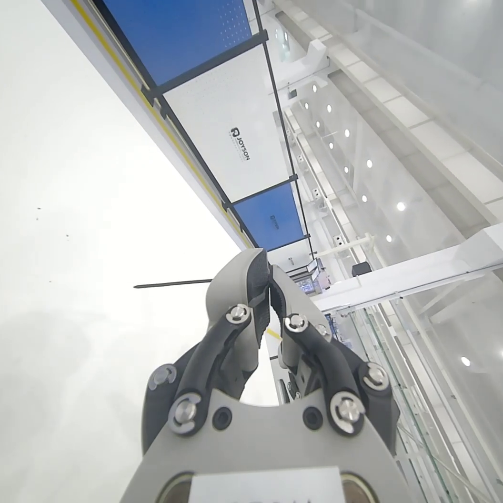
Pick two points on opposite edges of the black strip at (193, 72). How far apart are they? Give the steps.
Physical size ~ 103.6 cm
Opposite edges: (152, 94), (267, 34)
Apparent size = sqrt((267 - 152)**2 + (94 - 34)**2) = 130 px
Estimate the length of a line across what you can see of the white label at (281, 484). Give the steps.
Physical size ~ 3.4 cm
Opposite edges: (191, 484), (341, 484)
Apparent size = 341 - 191 = 150 px
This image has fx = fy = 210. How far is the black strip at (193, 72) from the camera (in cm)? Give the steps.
Depth = focal length * physical size / apparent size = 210 * 103.6 / 130 = 167.4 cm
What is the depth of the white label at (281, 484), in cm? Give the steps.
Depth = focal length * physical size / apparent size = 210 * 3.4 / 150 = 4.8 cm
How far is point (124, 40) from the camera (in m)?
1.524
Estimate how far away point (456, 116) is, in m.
3.216
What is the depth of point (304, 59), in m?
5.193
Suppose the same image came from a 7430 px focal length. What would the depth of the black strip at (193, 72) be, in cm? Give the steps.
Depth = focal length * physical size / apparent size = 7430 * 103.6 / 130 = 5921.1 cm
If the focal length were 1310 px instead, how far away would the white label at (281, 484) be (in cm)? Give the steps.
Depth = focal length * physical size / apparent size = 1310 * 3.4 / 150 = 29.7 cm
